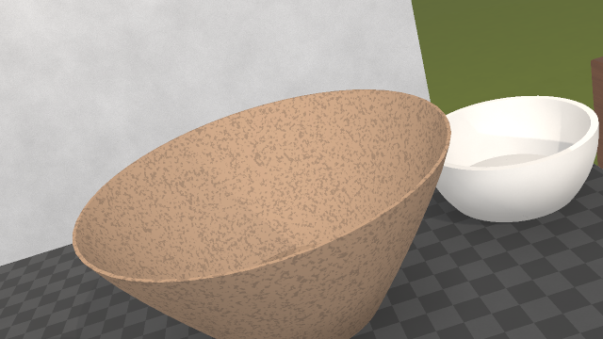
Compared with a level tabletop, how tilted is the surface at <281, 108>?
67°.

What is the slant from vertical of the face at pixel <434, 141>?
26°.

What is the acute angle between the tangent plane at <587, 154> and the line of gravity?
7°.

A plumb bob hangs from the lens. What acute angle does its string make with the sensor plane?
24°.

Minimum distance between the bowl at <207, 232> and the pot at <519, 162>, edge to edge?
2.6 centimetres.

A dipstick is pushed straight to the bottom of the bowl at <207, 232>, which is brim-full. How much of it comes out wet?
8.1 centimetres.

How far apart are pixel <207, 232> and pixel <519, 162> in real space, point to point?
20.8 centimetres.

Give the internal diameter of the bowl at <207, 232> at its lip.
18.4 centimetres.

